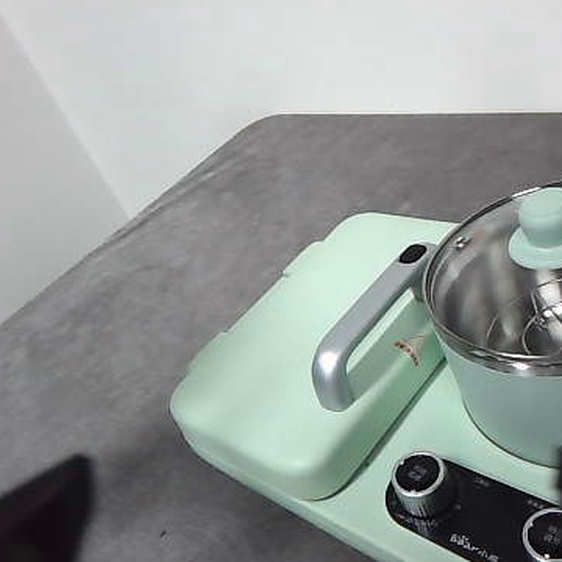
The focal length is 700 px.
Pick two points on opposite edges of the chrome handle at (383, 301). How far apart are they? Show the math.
True span ≈ 13.0 cm
Opposite edges: (319, 398), (423, 244)
Span in pixels = √((423 − 319)² + (398 − 244)²) = 186 px
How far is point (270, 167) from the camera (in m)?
0.99
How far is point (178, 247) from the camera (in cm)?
90.2
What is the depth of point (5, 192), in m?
1.58
